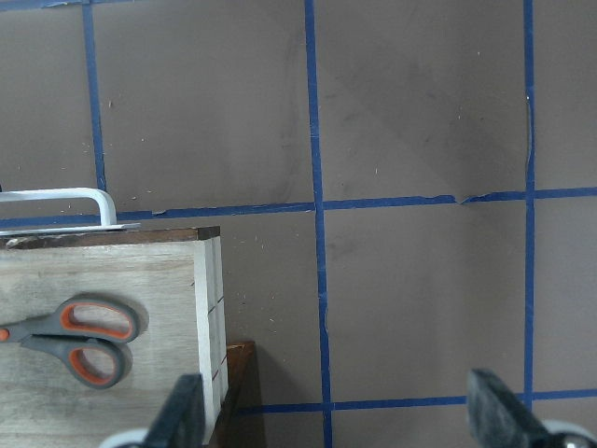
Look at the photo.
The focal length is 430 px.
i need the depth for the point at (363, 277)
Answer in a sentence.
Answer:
The picture puts the point at (363, 277) at a depth of 19.5 in.
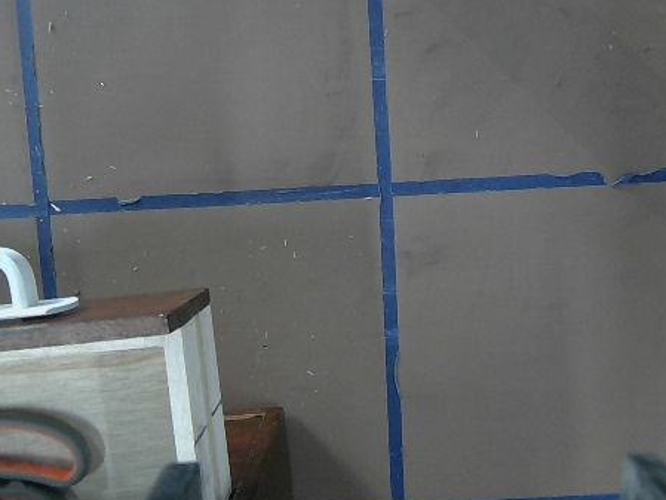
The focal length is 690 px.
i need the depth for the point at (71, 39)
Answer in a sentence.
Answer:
The picture puts the point at (71, 39) at a depth of 18.9 in.
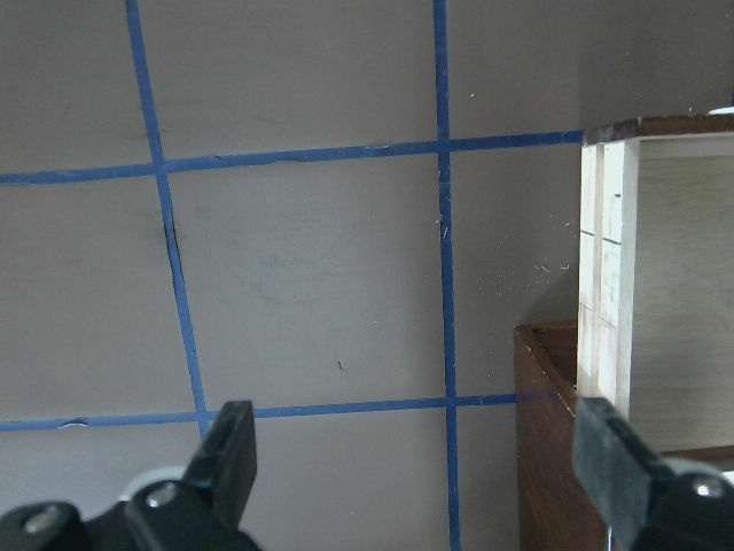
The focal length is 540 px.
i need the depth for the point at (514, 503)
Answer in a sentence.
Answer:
The picture puts the point at (514, 503) at a depth of 21.1 in.
